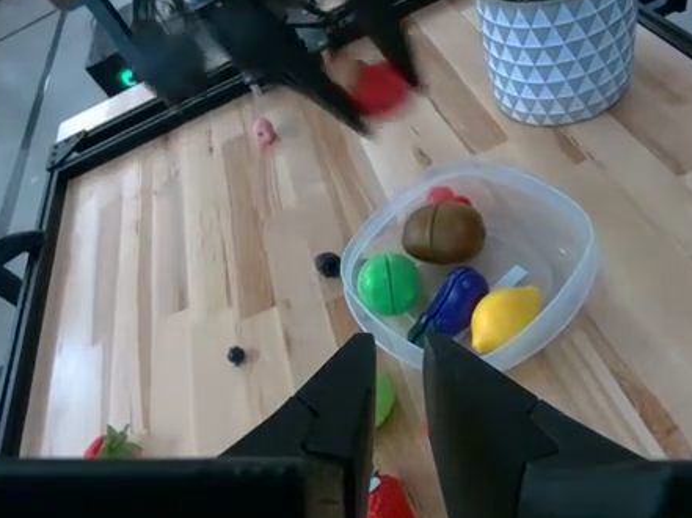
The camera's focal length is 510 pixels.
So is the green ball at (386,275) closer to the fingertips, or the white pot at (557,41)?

The green ball

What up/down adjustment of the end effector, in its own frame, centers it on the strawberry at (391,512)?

Down 19.2 cm

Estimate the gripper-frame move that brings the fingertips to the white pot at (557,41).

Right 14.7 cm; up 9.1 cm; forward 35.0 cm

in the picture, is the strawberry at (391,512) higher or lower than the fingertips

Lower

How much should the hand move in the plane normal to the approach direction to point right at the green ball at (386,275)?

Right 0.7 cm; down 7.5 cm

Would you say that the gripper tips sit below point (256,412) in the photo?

No

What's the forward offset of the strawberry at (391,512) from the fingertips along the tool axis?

14.8 cm

